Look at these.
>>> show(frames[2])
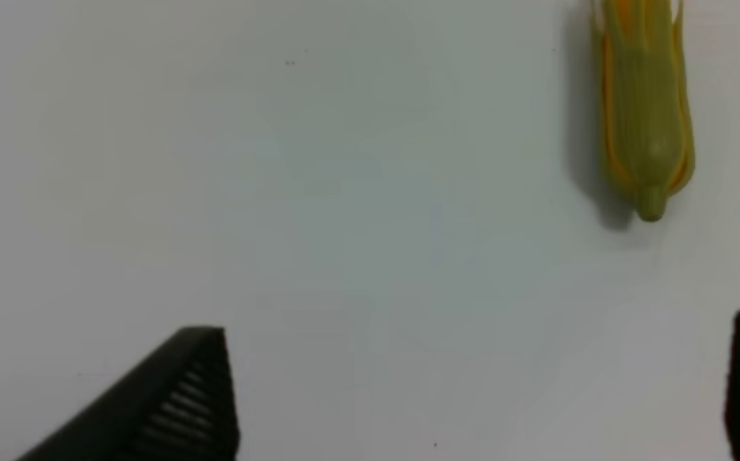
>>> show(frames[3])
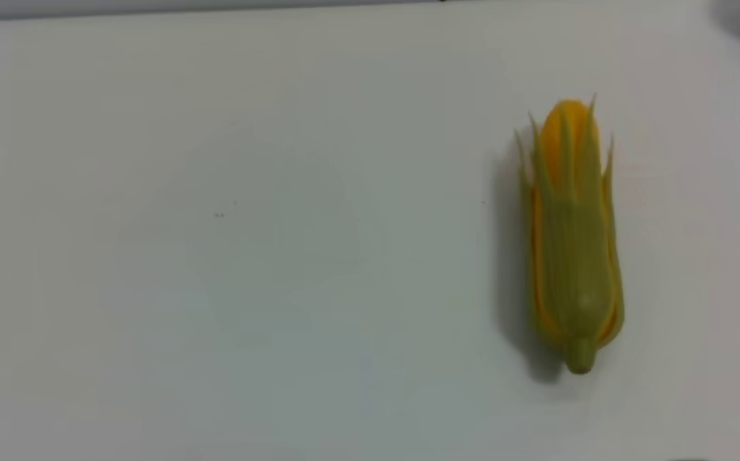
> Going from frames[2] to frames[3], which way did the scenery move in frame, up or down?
down
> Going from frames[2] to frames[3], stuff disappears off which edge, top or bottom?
bottom
